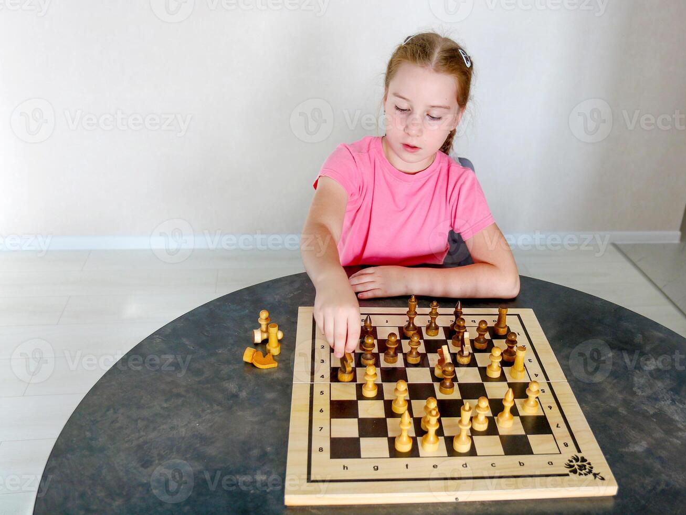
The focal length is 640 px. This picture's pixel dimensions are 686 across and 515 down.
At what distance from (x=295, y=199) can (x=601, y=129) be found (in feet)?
5.41

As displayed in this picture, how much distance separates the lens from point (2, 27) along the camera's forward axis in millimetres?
2936

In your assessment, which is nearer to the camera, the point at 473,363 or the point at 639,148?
the point at 473,363

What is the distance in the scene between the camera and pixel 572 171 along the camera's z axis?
3416mm

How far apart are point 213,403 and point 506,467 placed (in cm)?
52

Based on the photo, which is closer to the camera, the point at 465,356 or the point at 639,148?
the point at 465,356

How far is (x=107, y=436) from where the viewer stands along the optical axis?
3.51 ft

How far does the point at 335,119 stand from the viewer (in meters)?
3.20

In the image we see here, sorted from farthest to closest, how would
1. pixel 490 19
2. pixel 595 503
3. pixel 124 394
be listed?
pixel 490 19, pixel 124 394, pixel 595 503

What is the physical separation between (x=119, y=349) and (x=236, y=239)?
1.04m

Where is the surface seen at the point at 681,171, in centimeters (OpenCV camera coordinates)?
(184, -47, 346)

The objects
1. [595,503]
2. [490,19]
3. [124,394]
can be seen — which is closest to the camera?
[595,503]

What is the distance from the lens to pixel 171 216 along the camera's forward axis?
3353mm

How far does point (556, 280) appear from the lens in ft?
10.6

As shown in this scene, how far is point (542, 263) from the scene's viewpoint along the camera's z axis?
340 cm

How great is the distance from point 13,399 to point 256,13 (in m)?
1.95

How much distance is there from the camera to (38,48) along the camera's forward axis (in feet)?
9.80

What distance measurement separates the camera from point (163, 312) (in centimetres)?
285

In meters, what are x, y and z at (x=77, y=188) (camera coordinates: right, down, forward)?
(-1.35, -0.35, 3.26)

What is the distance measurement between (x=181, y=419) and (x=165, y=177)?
7.69 feet

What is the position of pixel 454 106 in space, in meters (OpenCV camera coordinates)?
(0.31, -0.41, 1.75)

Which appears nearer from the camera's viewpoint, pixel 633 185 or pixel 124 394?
pixel 124 394

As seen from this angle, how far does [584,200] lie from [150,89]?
7.70ft
